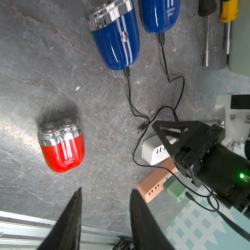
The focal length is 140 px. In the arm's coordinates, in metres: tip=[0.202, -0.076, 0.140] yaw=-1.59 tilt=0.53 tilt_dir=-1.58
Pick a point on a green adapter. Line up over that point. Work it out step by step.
Green adapter: at (175, 189)
Where the gripper would land: (64, 132)
Offset right in the picture ≈ 0.249 m
Offset up in the picture ≈ -0.220 m
Picture right, in the arm's axes = (cos(yaw), sin(yaw)) = (cos(-1.59), sin(-1.59)) = (-0.019, -1.000)
Picture up, in the arm's axes = (-sin(yaw), cos(yaw)) = (1.000, -0.019)
Move = offset right × picture right + offset up × picture up = 0.249 × (-0.019, -1.000) + (-0.220) × (1.000, -0.019) = (-0.225, -0.245) m
Target = tip + move = (0.202, -0.076) + (-0.225, -0.245) = (-0.023, -0.321) m
Length of the move = √((-0.225)² + (-0.245)²) = 0.333 m
Lined up already (within 0.02 m)? 0.333 ≥ 0.02, so no
